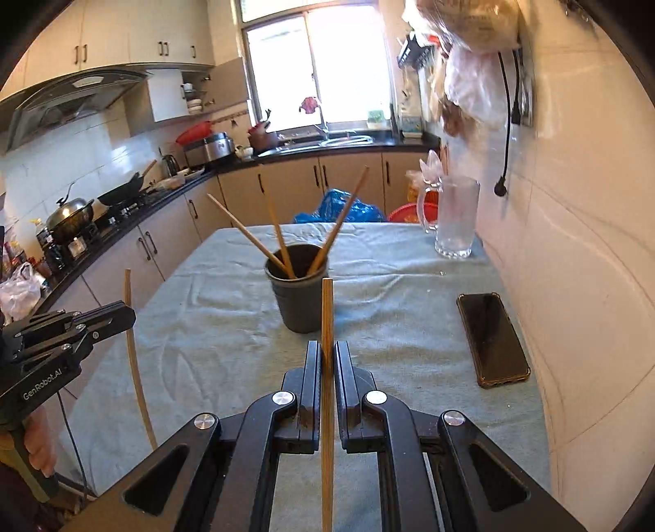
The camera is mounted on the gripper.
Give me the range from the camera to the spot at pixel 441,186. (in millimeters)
Roughly 400 millimeters.
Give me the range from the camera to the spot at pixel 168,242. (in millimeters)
Roughly 1159 millimeters.
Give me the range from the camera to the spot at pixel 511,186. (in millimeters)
Roughly 472 millimeters.
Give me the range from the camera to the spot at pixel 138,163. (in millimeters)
Roughly 1307 millimeters.
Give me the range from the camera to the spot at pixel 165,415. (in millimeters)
Roughly 253 millimeters.
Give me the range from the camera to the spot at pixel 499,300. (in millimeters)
Roughly 326 millimeters.
